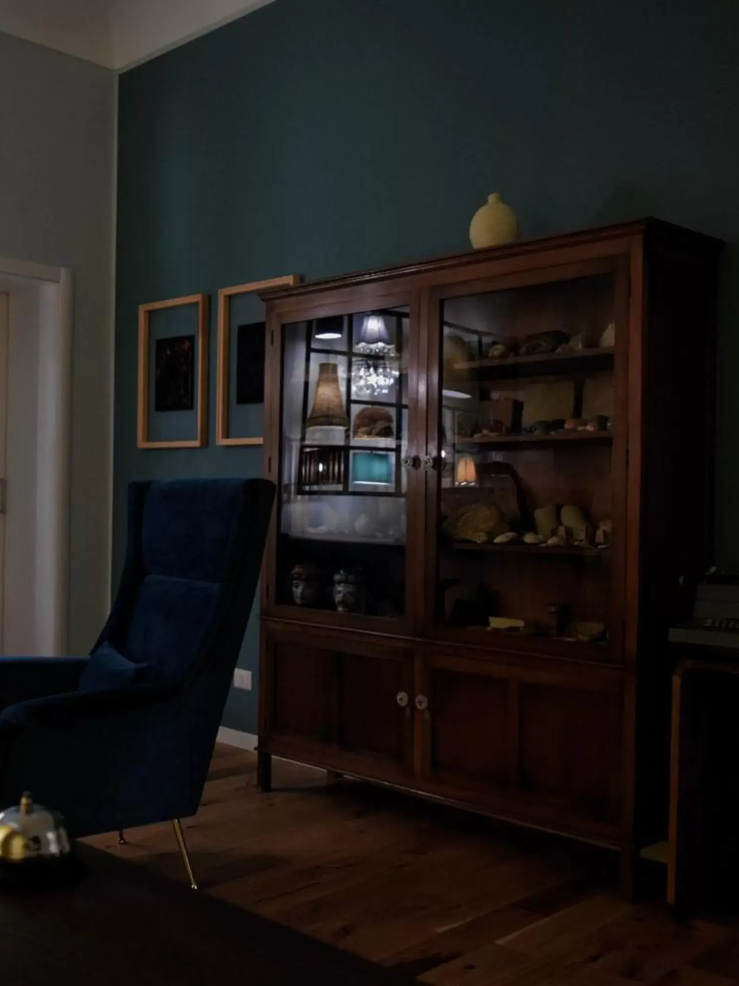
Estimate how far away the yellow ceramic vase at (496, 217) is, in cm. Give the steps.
Endpoints: (493, 192), (493, 246)
Real size: about 17.0 cm
Apparent size = 246 - 192 = 54 px
Focal length: about 1110 px
Depth = focal length * real size / apparent size = 1110 * 17.0 / 54 = 349.4 cm
